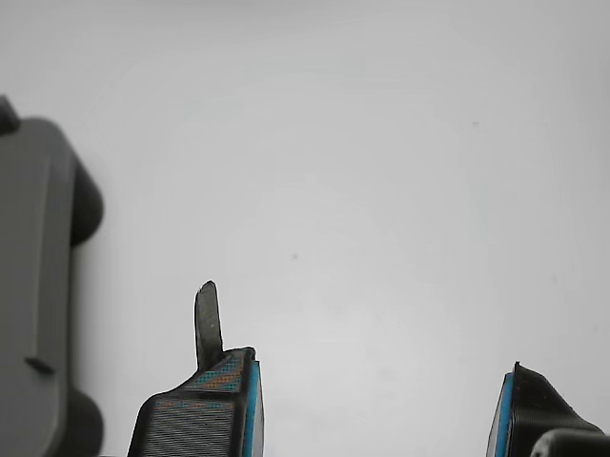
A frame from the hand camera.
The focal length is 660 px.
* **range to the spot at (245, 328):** 0.293 m
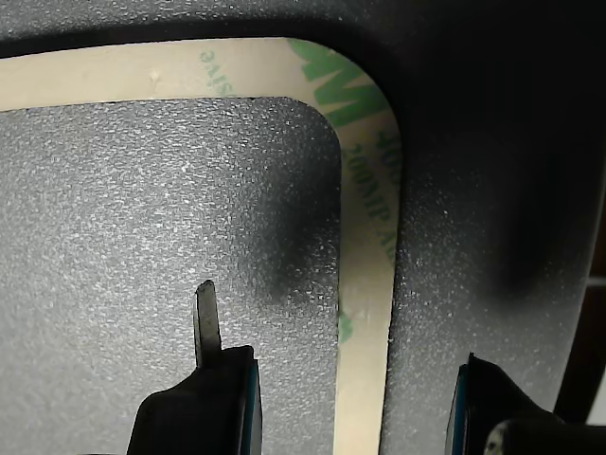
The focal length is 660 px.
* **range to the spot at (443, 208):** 0.127 m
